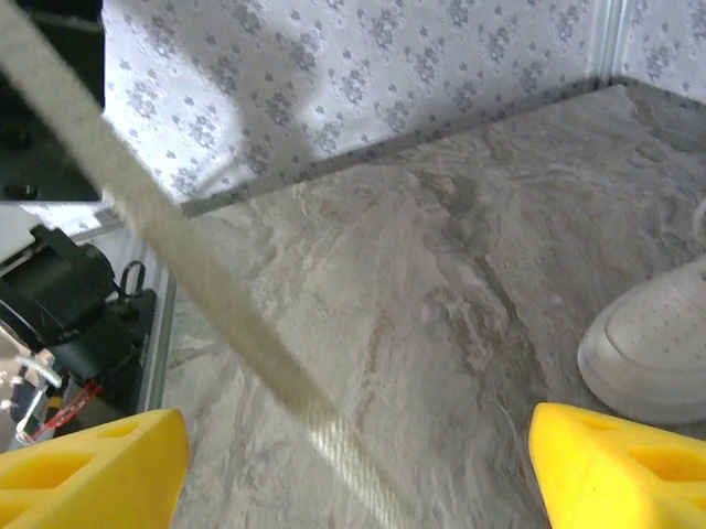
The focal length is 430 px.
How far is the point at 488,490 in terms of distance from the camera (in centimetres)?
27.5

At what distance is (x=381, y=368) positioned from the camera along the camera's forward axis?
0.365m

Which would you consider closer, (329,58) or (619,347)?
(619,347)

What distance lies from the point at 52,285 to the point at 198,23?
389 mm

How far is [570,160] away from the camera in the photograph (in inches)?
21.27

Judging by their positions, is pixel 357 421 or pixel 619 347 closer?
pixel 619 347

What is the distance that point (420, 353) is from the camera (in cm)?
36.8

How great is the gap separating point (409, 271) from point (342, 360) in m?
0.124

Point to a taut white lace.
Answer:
(199,288)

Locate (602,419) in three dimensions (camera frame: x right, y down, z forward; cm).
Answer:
(4.8, 3.0, 8.2)

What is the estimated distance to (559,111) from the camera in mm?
644

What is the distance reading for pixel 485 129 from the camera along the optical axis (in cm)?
65.1

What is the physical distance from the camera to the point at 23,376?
1.454ft

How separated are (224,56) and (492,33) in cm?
39.4

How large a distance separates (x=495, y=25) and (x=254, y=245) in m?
0.482

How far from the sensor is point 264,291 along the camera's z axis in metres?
0.475

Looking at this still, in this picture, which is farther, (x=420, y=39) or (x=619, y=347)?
(x=420, y=39)

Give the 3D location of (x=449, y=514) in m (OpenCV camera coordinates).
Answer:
(0.060, 0.158, 0.270)
